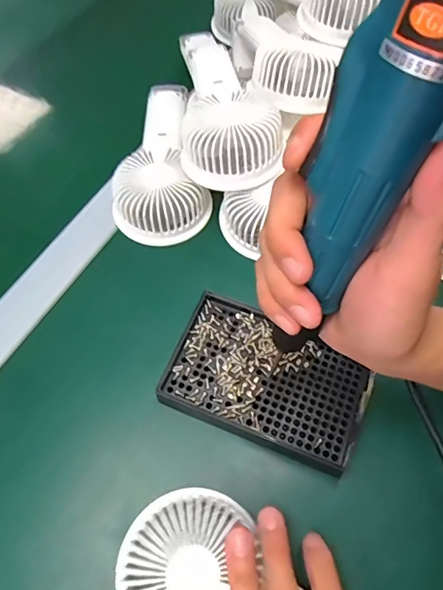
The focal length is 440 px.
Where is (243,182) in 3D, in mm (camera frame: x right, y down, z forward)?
(17, -91, 354)

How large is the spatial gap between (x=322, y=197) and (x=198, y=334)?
17.3 cm

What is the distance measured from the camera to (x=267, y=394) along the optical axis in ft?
1.02

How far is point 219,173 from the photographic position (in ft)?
1.16

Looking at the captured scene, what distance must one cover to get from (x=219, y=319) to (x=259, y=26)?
319 millimetres

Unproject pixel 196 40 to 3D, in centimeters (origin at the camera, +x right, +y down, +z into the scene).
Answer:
(-2.7, -27.5, 47.6)

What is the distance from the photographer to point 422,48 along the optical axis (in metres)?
0.13

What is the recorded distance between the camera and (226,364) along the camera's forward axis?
32.2 centimetres

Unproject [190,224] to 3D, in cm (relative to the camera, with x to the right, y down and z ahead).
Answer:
(-2.7, -6.2, 38.6)

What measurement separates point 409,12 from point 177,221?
269 mm

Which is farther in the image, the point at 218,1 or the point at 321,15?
the point at 218,1

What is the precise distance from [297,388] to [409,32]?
0.23 meters

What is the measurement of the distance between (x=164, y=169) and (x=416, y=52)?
27.1cm

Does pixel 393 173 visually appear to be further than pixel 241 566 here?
No

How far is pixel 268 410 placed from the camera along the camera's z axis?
1.007ft

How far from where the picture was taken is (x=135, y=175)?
1.229 feet

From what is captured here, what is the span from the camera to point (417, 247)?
17.9 centimetres

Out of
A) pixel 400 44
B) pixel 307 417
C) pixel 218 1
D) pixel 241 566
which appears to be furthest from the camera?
pixel 218 1

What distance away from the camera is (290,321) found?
0.22 m

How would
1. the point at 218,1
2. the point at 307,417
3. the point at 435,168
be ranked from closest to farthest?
the point at 435,168, the point at 307,417, the point at 218,1

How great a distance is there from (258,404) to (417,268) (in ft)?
0.54

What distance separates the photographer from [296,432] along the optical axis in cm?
29.9

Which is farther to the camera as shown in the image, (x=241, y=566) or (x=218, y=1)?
(x=218, y=1)
